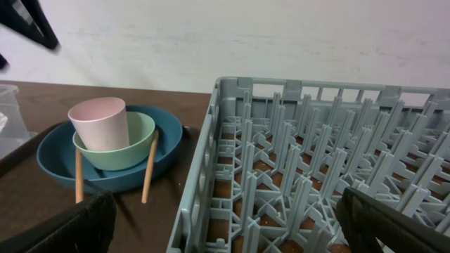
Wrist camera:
Q1. Is the strip of image to the left of the pink cup narrower than the strip to its right?
A1. yes

Q2. Is more or less of the brown tray seen at (35, 197) found on the photo's right half than on its left half?
A2. less

Q3. If this image were rotated 180 degrees, which side of the pink cup would the gripper be on, left or right?
A3. left

